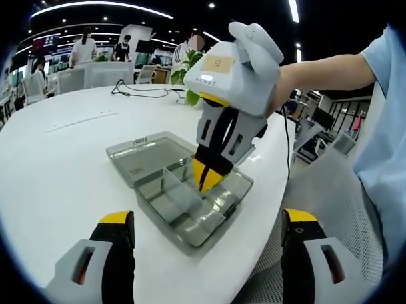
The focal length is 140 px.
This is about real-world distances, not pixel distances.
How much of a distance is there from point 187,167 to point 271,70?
209mm

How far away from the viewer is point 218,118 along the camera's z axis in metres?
0.164

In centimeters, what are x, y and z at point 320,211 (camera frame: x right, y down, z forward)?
(22.4, 11.5, 18.1)

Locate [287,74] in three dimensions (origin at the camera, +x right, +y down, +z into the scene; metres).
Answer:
(0.106, -0.099, 0.135)

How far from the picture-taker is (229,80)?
0.282ft

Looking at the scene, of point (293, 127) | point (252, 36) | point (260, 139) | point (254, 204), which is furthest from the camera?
point (293, 127)

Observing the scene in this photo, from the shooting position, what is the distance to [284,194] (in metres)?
0.317

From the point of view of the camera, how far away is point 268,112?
136 mm

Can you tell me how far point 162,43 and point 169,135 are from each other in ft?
18.190

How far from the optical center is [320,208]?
0.600 feet

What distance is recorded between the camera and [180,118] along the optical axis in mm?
514

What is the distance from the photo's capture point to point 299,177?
12.26 inches

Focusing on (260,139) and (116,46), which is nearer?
(260,139)

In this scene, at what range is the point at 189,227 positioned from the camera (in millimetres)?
181

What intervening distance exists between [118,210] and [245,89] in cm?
21.6

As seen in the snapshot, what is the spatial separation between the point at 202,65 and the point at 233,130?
8.8 cm

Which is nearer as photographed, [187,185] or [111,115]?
[187,185]
